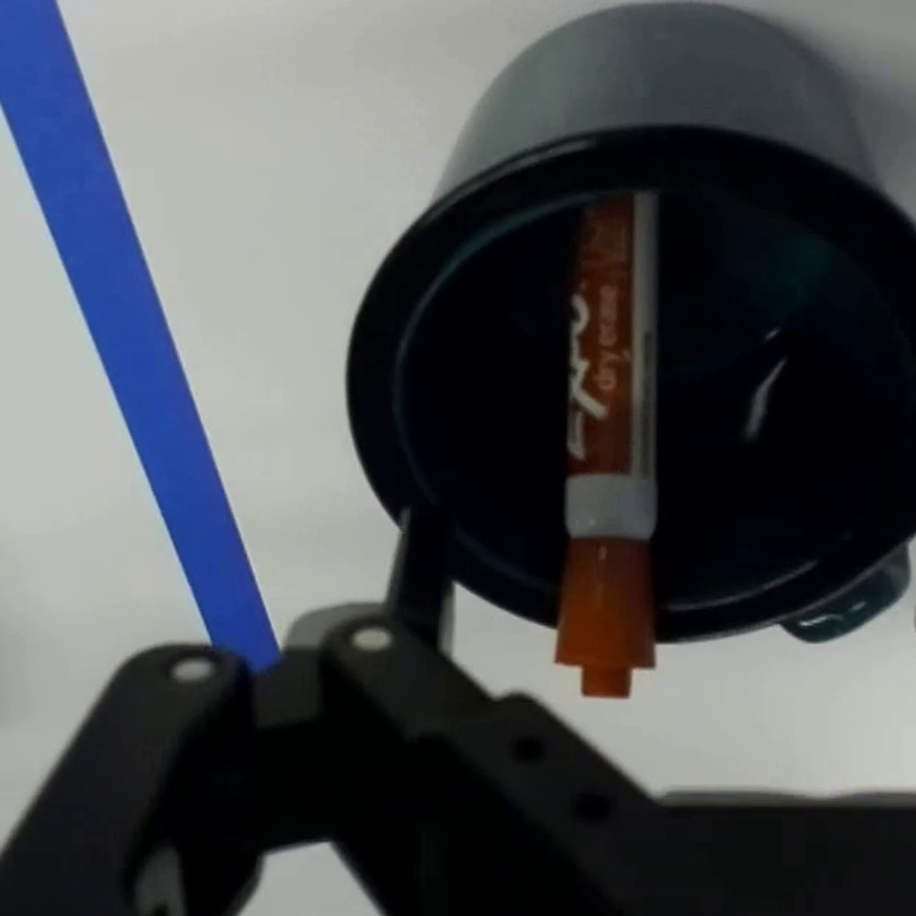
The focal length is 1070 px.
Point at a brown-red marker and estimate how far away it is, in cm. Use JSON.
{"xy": [611, 375], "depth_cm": 19.0}
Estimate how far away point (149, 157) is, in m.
0.261
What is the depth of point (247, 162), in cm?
25.9
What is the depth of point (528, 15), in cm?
23.0
